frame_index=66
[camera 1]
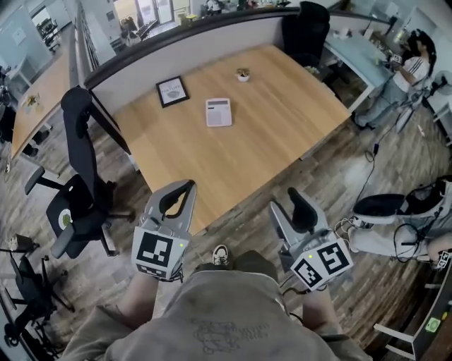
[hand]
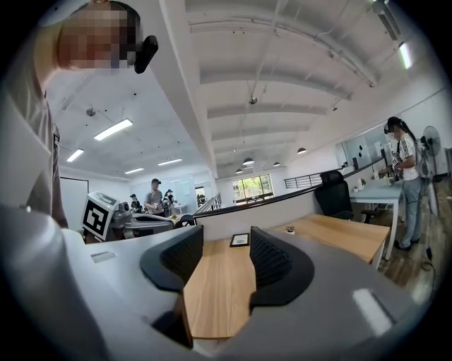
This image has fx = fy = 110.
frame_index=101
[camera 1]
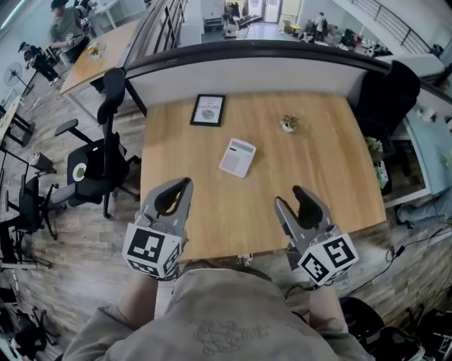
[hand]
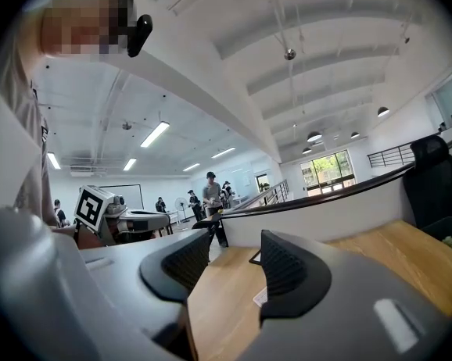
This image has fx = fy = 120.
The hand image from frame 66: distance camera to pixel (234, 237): 88 cm
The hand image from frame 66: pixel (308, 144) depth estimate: 511 cm
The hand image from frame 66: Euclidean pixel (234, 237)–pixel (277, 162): 630 cm
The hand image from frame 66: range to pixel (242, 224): 96 cm
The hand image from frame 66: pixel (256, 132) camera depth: 490 cm
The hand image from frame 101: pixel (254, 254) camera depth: 70 cm
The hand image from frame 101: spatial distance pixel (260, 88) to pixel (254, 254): 366 cm
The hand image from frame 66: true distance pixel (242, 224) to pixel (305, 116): 588 cm
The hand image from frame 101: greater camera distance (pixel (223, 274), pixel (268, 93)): pixel (268, 93)
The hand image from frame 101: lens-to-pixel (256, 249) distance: 75 cm
